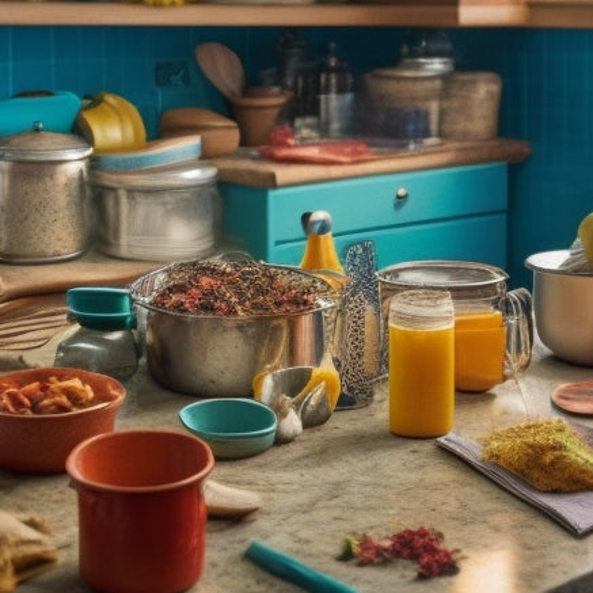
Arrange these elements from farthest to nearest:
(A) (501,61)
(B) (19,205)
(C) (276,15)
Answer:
(A) (501,61), (C) (276,15), (B) (19,205)

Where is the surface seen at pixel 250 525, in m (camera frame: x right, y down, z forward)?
(-0.05, 0.26, 1.49)

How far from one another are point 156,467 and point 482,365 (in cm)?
71

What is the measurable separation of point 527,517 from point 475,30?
346cm

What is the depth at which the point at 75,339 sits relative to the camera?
1990 millimetres

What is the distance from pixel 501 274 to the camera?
80.0 inches

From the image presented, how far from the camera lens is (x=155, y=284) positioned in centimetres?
208

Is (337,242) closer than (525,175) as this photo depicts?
Yes

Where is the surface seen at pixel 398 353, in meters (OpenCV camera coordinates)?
(0.14, 0.08, 1.81)

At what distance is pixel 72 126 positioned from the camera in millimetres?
3768

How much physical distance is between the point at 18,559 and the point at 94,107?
2.64 meters

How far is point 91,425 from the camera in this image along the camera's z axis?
5.33 feet

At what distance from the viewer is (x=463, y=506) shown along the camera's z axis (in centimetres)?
157

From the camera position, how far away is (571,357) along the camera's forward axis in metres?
2.19

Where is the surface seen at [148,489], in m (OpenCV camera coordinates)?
(-0.15, 0.19, 1.28)

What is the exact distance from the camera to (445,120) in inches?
177

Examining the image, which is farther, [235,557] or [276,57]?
[276,57]

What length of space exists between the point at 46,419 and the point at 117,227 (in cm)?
199

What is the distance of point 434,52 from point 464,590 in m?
3.44

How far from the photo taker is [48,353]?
221cm

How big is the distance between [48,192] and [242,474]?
1.87 m

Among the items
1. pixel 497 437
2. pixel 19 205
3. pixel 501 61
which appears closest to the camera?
pixel 497 437

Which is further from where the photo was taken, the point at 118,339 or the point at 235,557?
the point at 118,339
